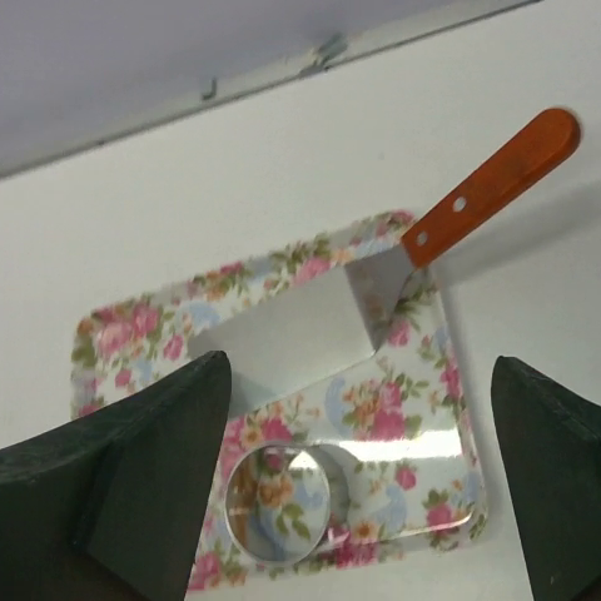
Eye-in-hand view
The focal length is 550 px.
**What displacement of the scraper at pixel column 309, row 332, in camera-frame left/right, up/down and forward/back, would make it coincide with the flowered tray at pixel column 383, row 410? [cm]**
5.0 centimetres right; 4.7 centimetres down; 3.1 centimetres back

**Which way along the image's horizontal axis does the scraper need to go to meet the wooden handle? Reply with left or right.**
right

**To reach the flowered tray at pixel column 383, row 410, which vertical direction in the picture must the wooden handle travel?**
down

